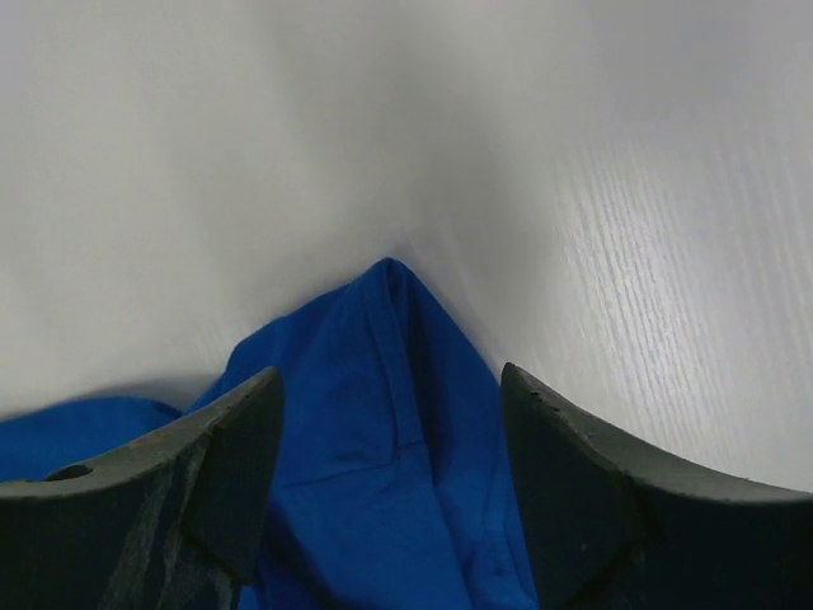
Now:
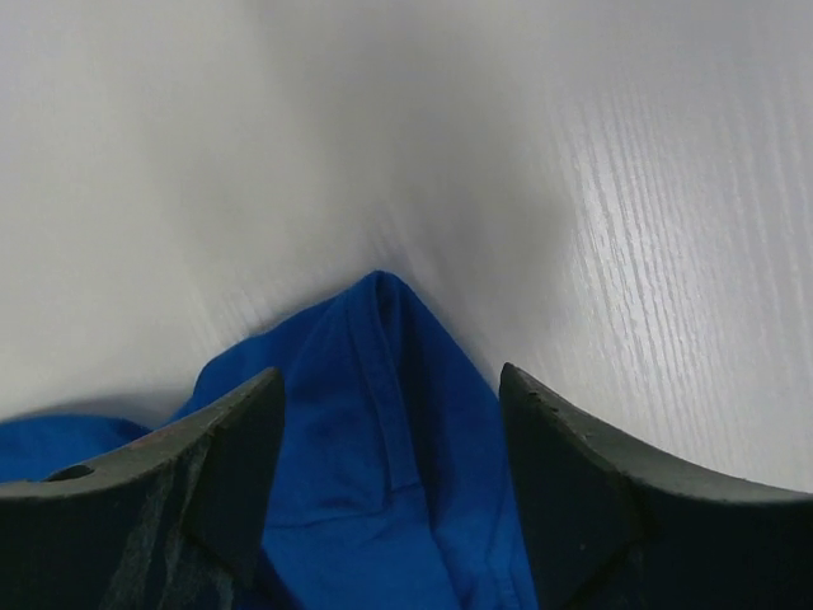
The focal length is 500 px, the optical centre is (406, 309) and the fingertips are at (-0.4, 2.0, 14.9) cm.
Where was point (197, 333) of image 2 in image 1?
[223, 320]
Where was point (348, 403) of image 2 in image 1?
[361, 373]
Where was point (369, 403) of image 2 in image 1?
[379, 373]
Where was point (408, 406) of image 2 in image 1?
[413, 377]
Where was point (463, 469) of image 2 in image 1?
[463, 436]
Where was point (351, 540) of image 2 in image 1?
[362, 494]
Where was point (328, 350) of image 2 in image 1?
[344, 325]
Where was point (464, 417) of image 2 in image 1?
[463, 386]
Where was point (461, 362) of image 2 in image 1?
[460, 340]
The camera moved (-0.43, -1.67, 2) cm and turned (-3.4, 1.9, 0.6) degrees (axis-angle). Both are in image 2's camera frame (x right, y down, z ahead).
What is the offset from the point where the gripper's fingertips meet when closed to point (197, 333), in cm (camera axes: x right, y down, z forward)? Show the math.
Same point in image 1: (223, 320)
Lens distortion: small
With the camera's turn undone = (223, 320) rotated by (3.4, -1.9, -0.6) degrees = (204, 292)
Disparity in y = 292 - 333 = -41 px
Pixels from centre = 292 - 309 = -17 px
Depth = (focal length * move down - pixels from centre * move ahead) / disparity = (500 * (-1.67) - (-17) * 2) / (-41) = (-835 - (-34)) / (-41) = -801 / (-41) = 19.5 cm
Right of the camera = (x - centre x) * depth / focal length = (197 - 406) * 19.5 / 500 = -8.2 cm
Down from the camera = (y - centre y) * depth / focal length = (333 - 309) * 19.5 / 500 = 0.9 cm
From the fingertips = (right, down, depth) - fingertips = (-8.2, 0.9, 19.5) - (-0.4, 2.0, 14.9) = (-7.8, -1.1, 4.6) cm
Would closing now pinch that exact spot? no
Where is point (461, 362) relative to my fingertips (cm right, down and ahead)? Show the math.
Same point in image 1: (460, 340)
Lens distortion: small
With the camera's turn undone = (460, 340) rotated by (3.4, -1.9, -0.6) degrees = (443, 310)
Disparity in y = 310 - 362 = -52 px
Pixels from centre = 310 - 309 = 1 px
Depth = (focal length * move down - pixels from centre * move ahead) / disparity = (500 * (-1.67) - 1 * 2) / (-52) = (-835 - 2) / (-52) = -837 / (-52) = 16.1 cm
Right of the camera = (x - centre x) * depth / focal length = (461 - 406) * 16.1 / 500 = 1.8 cm
Down from the camera = (y - centre y) * depth / focal length = (362 - 309) * 16.1 / 500 = 1.7 cm
From the fingertips = (right, down, depth) - fingertips = (1.8, 1.7, 16.1) - (-0.4, 2.0, 14.9) = (2.2, -0.3, 1.2) cm
Would closing now pinch that exact spot? maybe
